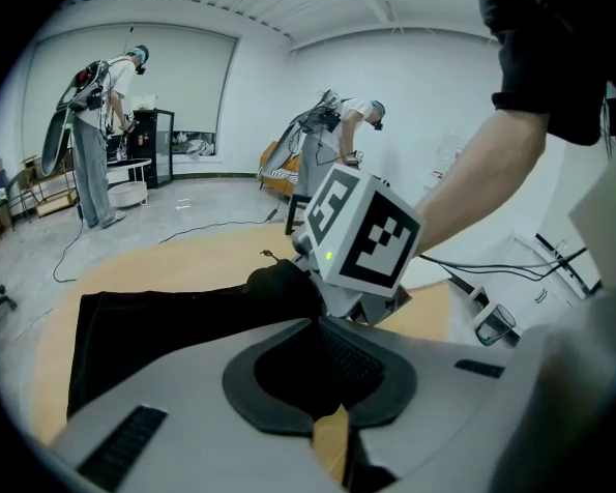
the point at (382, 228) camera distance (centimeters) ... 9
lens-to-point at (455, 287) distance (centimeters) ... 118
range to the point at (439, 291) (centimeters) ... 34
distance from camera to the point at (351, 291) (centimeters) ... 11
